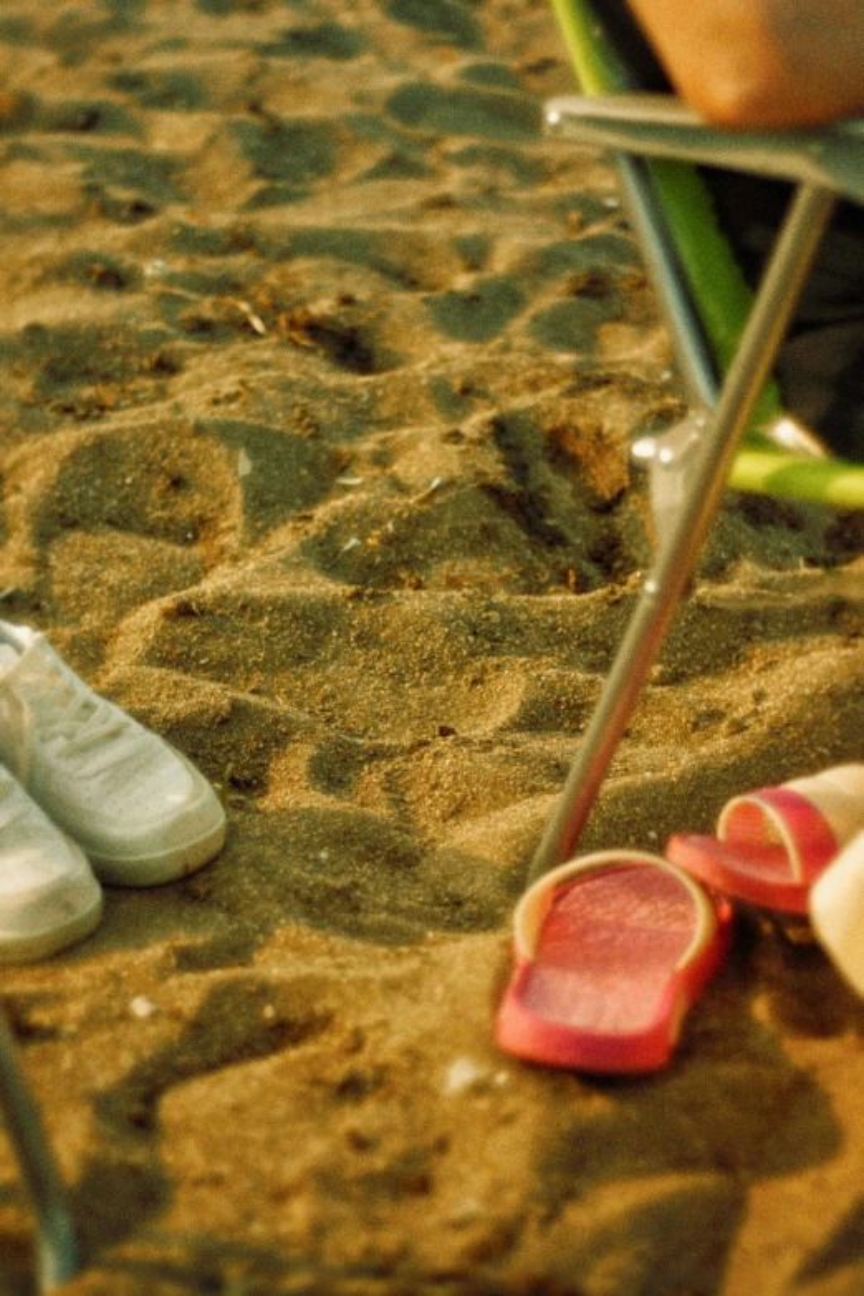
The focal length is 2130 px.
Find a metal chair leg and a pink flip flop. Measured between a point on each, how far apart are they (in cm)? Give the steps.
Metal chair leg: at (687, 522), depth ≈ 119.1 cm
Pink flip flop: at (609, 962), depth ≈ 125.5 cm
Offset in the image plane ≈ 25.8 cm
Depth offset = 125.5 - 119.1 = 6.4 cm
Distance = √(offset in the image plane² + depth offset²) = √(25.8² + 6.4²) = 26.6 cm
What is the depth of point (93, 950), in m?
1.297
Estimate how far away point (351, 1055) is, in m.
1.200
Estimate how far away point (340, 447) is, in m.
1.828
